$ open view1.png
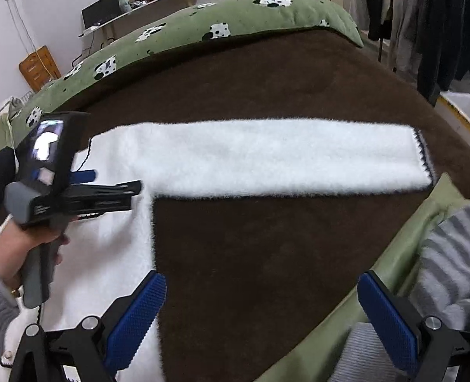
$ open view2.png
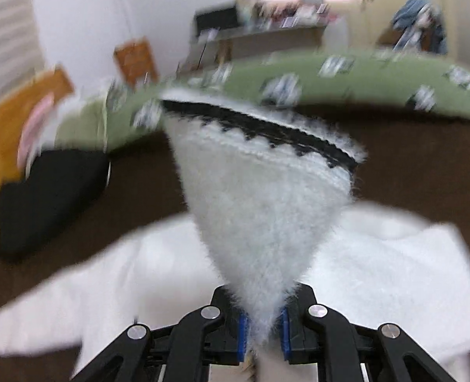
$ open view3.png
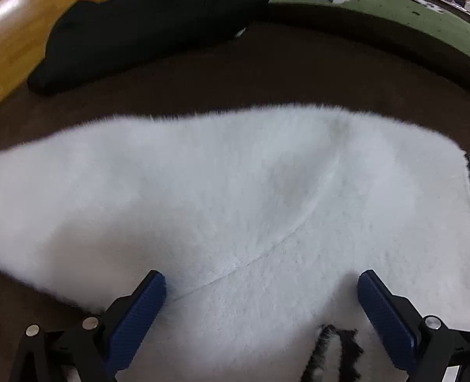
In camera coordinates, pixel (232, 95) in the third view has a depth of 234 millimetres.
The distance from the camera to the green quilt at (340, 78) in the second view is 518 millimetres.
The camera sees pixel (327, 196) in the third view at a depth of 128 millimetres.
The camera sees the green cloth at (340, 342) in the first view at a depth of 138 millimetres.
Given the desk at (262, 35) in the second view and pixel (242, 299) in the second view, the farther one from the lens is the desk at (262, 35) in the second view.
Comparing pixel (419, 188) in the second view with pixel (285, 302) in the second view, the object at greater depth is pixel (419, 188) in the second view.
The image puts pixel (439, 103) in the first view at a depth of 738 millimetres.
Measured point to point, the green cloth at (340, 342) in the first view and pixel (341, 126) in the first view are 295 millimetres apart.
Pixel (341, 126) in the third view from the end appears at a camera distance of 326 millimetres.
